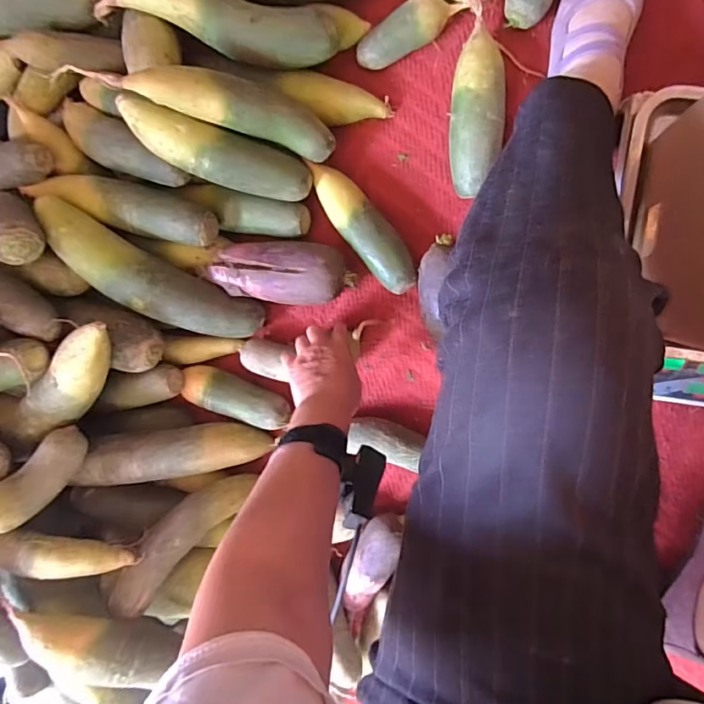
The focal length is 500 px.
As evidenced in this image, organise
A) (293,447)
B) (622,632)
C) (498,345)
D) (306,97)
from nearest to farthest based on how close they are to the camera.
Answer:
1. (498,345)
2. (622,632)
3. (293,447)
4. (306,97)

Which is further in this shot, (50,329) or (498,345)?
(50,329)

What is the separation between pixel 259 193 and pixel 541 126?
1.075 feet

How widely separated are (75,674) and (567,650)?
0.517 meters

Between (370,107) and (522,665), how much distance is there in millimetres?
558

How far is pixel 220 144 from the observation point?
531 millimetres

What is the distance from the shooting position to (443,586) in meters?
0.274

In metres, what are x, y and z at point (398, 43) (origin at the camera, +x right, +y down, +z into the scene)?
(0.054, -0.356, 0.551)

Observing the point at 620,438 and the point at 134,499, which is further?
the point at 134,499

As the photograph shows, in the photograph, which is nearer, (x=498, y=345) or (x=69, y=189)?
(x=498, y=345)

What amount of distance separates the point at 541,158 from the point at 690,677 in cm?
72.5

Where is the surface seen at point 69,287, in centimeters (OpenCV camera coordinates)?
(-33.2, -7.9, 61.5)

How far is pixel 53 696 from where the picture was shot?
695mm

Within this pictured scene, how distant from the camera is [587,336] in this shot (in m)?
0.206

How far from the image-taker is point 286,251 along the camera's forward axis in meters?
0.592

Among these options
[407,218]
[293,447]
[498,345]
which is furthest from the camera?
[407,218]

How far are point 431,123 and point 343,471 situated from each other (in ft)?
1.404

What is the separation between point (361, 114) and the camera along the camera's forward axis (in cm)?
57.9

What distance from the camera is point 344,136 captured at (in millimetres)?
608

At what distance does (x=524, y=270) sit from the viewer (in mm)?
224

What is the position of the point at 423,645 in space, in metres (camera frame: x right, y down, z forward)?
(0.044, 0.173, 0.301)

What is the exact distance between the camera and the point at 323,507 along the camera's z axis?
1.283 ft

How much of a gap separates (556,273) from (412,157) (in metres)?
0.442
